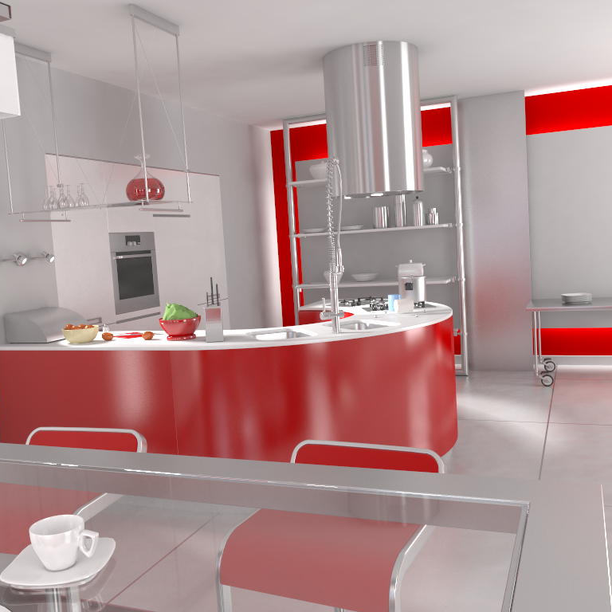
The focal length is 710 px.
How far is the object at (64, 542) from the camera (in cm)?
83.2
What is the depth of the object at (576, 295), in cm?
609.2
